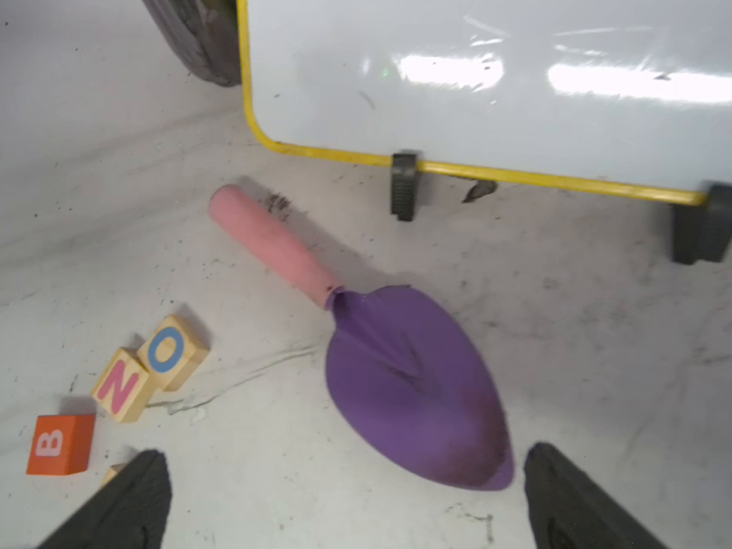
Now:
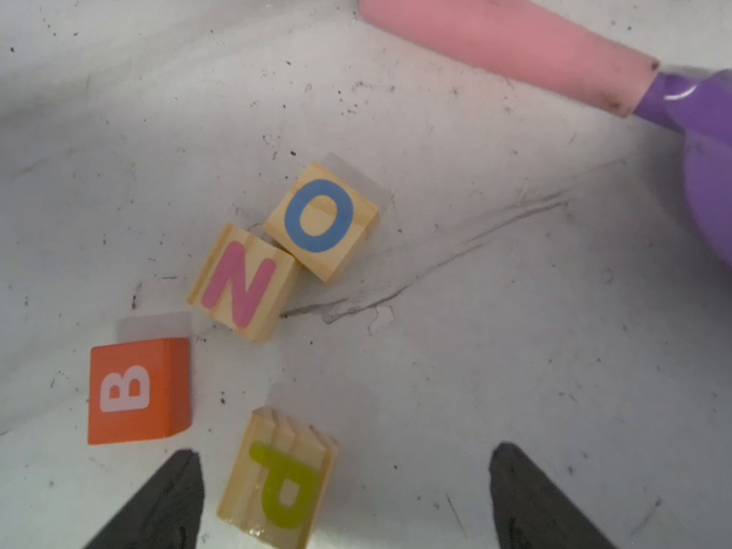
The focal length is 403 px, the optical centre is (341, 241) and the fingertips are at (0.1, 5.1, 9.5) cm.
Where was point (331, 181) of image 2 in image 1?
[176, 328]
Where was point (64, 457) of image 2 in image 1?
[18, 479]
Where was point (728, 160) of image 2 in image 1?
[353, 350]
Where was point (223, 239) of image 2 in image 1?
[115, 357]
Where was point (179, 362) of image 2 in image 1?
[84, 430]
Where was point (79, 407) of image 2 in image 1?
[28, 450]
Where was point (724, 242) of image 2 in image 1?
[342, 402]
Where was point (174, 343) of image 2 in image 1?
[81, 418]
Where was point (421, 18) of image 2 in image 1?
[240, 231]
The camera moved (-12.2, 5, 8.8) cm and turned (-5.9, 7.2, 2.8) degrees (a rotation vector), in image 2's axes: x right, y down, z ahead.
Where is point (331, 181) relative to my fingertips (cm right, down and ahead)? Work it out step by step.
In image 1: (176, 328)
Lens distortion: small
Without the rotation = (176, 328) rotated by (5.9, -7.2, -2.8) degrees = (121, 299)
Parallax in x = 121 − 331 = -210 px
Pixels from centre = 121 − 341 = -220 px
Depth = (focal length × move right − pixels from centre × move ahead) / parallax = (403 × (-12.2) − (-220) × 8.8) / (-210) = (-4916.6 − (-1936)) / (-210) = -2980.6 / (-210) = 14.2 cm
Right of the camera = (x − centre x) × depth / focal length = (331 − 341) × 14.2 / 403 = -0.4 cm
Down from the camera = (y − centre y) × depth / focal length = (181 − 241) × 14.2 / 403 = -2.1 cm
From the fingertips = (right, down, depth) − fingertips = (-0.4, -2.1, 14.2) − (0.1, 5.1, 9.5) = (-0.5, -7.2, 4.7) cm
Would closing now pinch that exact spot? no
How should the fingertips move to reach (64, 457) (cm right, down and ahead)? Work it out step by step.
In image 1: (18, 479)
Lens distortion: small
Without the rotation = (18, 479) rotated by (5.9, -7.2, -2.8) degrees = (-39, 466)
Parallax in x = -39 − 64 = -103 px
Pixels from centre = -39 − 341 = -380 px
Depth = (focal length × move right − pixels from centre × move ahead) / parallax = (403 × (-12.2) − (-380) × 8.8) / (-103) = (-4916.6 − (-3344)) / (-103) = -1572.6 / (-103) = 15.3 cm
Right of the camera ≈ -10.5 cm
Down from the camera ≈ 7.7 cm
From the fingertips = (right, down, depth) − fingertips = (-10.5, 7.7, 15.3) − (0.1, 5.1, 9.5) = (-10.6, 2.6, 5.8) cm
Would closing now pinch that exact spot? no
